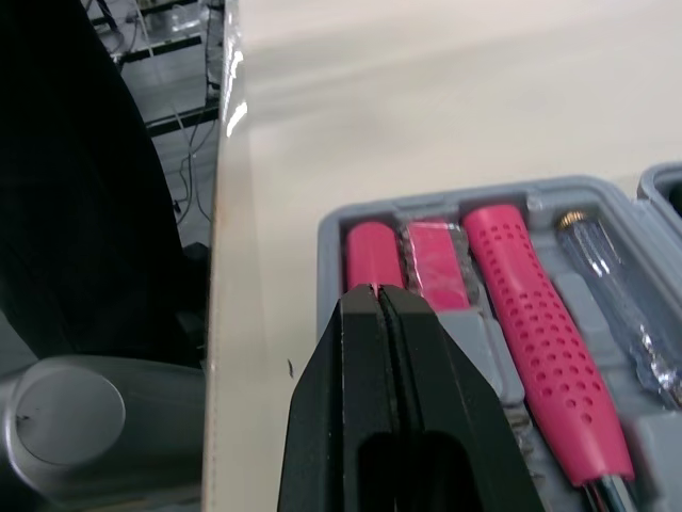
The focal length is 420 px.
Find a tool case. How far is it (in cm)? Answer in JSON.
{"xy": [643, 226], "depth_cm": 15.3}
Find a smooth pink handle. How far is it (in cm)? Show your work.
Location: (373, 261)
Edge pixels: (346, 256), (398, 256)
Span in pixels = 398 - 346 = 52 px
Actual span ~ 1.9 cm
Depth = focal length * actual span / span in pixels = 420 * 1.9 / 52 = 15.3 cm
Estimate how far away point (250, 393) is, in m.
0.150
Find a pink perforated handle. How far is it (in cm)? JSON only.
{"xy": [567, 394], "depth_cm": 11.5}
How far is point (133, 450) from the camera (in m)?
0.276
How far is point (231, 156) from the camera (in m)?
0.266
